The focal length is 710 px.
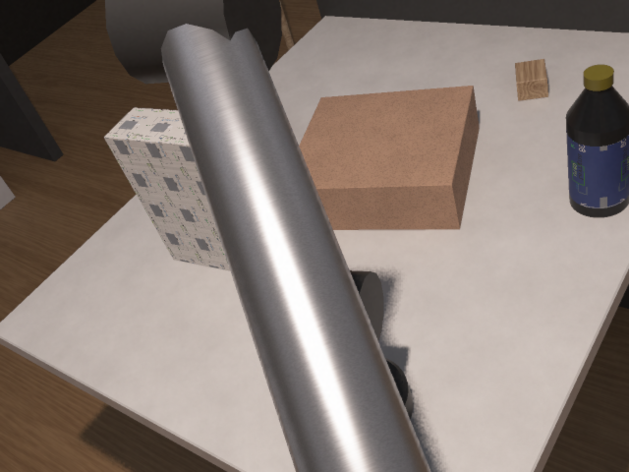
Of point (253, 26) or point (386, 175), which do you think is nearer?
point (253, 26)

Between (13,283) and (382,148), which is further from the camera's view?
(13,283)

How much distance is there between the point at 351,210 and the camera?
2.987 feet

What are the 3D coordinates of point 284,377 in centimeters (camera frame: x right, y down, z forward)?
(-1.3, 6.1, 31.0)

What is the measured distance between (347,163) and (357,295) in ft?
1.956

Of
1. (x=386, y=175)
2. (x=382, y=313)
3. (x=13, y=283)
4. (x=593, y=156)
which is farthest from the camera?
(x=13, y=283)

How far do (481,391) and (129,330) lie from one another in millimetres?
452

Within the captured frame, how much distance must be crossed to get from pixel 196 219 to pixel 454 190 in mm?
320

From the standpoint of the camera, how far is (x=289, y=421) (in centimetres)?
30.7

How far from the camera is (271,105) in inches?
14.67

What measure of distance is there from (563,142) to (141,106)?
2.122 meters

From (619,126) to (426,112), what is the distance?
27.1 centimetres

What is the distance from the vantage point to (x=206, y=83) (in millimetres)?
371

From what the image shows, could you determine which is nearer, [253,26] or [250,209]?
[250,209]

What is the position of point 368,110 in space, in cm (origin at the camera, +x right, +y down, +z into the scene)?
(7.5, -17.5, 99.6)

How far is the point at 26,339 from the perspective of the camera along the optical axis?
0.952m

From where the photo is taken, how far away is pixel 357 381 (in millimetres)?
302

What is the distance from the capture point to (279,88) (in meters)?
1.261

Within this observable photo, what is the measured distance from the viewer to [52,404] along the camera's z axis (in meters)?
1.754

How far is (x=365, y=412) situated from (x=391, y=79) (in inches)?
37.50

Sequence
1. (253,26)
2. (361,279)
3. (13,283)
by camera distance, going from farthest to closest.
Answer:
(13,283) → (361,279) → (253,26)

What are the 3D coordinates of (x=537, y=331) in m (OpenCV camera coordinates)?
(0.232, 0.100, 0.743)

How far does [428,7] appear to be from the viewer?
1269 mm
